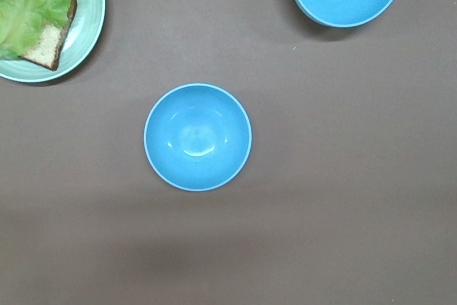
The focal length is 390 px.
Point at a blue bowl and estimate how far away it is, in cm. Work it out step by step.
Location: (197, 133)
Edge pixels: (144, 137), (251, 137)
Size in the image = 251 - 144 = 107 px
Actual size ~ 13.7 cm
Distance = focal length * actual size / size in the image = 390 * 13.7 / 107 = 49.9 cm
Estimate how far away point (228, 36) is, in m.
0.514
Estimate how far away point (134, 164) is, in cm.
54.4
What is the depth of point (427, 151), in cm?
53.5
